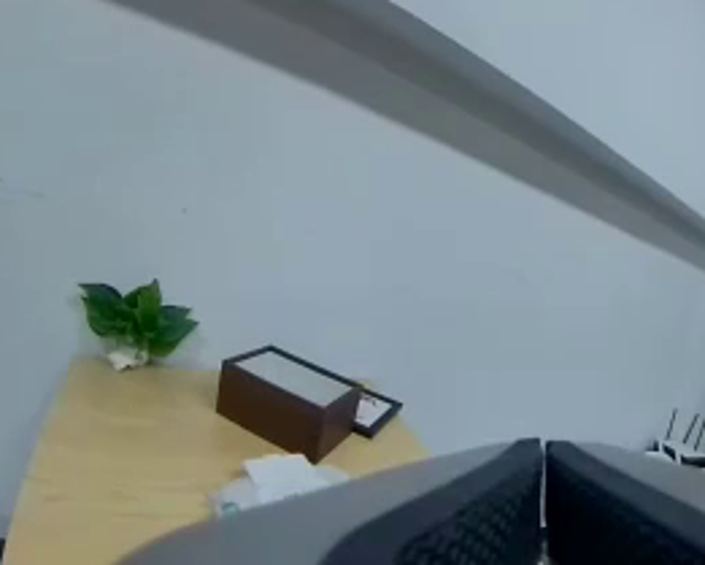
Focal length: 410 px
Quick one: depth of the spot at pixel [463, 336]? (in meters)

1.083 meters

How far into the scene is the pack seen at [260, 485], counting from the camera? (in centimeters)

54.3 centimeters

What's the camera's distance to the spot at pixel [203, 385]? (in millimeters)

829 millimeters

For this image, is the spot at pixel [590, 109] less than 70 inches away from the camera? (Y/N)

Y

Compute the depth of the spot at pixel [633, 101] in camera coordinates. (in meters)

0.871 meters

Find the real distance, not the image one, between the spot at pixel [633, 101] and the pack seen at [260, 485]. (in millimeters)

1206 millimeters

